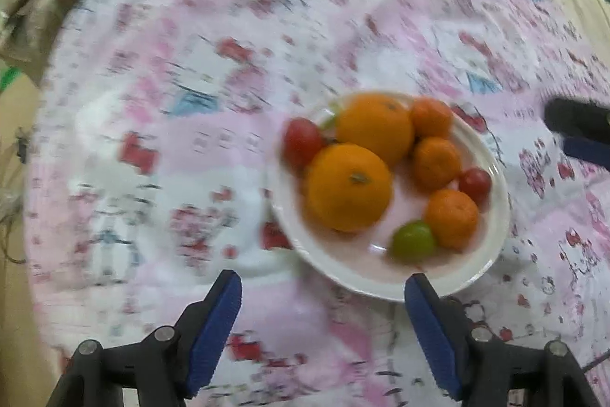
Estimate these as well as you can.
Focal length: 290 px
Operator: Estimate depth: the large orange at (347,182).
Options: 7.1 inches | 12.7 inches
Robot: 7.1 inches
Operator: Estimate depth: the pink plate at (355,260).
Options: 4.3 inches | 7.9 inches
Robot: 7.9 inches
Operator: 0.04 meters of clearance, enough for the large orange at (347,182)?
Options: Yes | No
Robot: No
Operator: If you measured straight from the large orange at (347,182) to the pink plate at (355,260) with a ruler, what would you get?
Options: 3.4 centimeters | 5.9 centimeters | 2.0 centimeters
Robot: 5.9 centimeters
